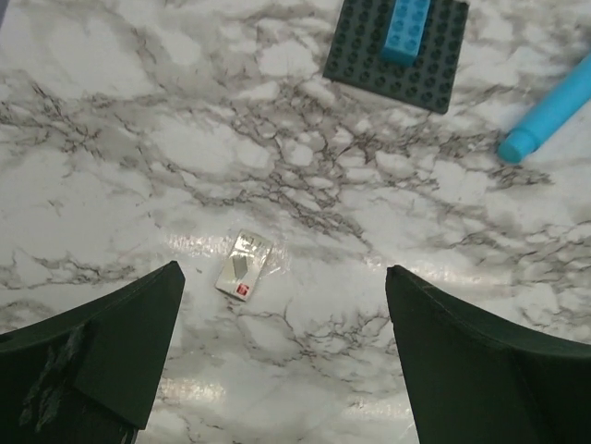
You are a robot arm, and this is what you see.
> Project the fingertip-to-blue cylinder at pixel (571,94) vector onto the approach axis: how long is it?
23.4 cm
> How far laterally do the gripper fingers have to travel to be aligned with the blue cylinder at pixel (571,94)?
right 26.8 cm
